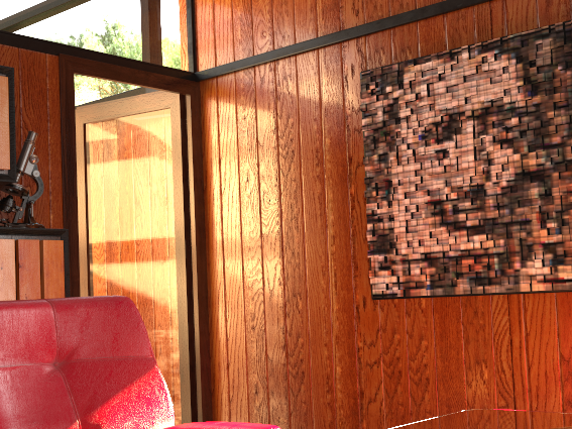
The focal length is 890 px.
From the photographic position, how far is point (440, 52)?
3.18 m

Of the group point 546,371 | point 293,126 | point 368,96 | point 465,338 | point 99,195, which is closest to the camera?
point 546,371

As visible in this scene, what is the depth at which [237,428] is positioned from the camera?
1912mm

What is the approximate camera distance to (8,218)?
3309mm

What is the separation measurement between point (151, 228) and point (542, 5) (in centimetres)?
203

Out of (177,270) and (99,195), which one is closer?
(177,270)

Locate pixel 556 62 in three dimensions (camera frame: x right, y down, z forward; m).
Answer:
(0.88, -0.49, 2.90)

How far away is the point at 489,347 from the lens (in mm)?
3073

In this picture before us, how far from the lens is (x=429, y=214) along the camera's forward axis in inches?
125

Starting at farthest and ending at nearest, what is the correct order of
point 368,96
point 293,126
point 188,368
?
point 188,368 > point 293,126 > point 368,96

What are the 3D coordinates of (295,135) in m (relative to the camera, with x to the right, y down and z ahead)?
(0.04, -0.32, 3.71)

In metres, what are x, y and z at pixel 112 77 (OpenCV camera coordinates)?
(-0.72, -0.57, 3.73)

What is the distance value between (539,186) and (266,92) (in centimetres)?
136

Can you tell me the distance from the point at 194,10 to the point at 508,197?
187cm

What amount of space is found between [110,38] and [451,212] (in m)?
1.64

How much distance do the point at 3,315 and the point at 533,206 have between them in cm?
170

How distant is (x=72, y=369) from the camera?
2.16m

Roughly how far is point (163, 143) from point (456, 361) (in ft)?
5.73

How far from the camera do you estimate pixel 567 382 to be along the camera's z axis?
2.88 m

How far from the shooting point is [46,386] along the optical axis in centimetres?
213

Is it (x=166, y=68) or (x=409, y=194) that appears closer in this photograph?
(x=409, y=194)

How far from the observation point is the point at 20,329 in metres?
2.11

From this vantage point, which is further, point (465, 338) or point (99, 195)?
point (99, 195)
